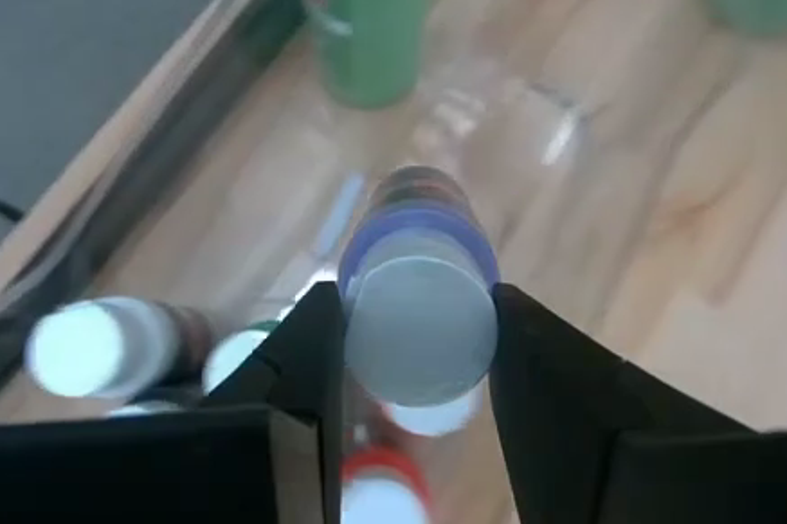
Could you tell me whether the white cap at column 420, row 303 would fit into a gap 10 mm wide? Return a boolean.
False
